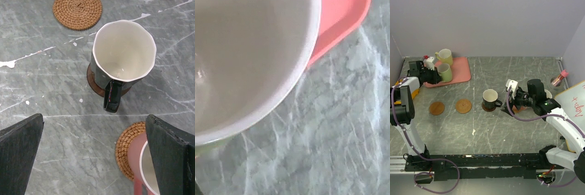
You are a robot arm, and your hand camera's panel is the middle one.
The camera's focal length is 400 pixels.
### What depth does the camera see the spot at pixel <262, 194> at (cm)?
Around 22.6 cm.

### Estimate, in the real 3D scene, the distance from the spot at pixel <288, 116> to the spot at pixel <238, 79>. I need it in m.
Around 0.100 m.

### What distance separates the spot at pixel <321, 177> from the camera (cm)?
Around 24.6 cm.

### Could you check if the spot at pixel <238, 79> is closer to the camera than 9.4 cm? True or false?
False.

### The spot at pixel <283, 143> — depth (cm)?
Around 23.8 cm.

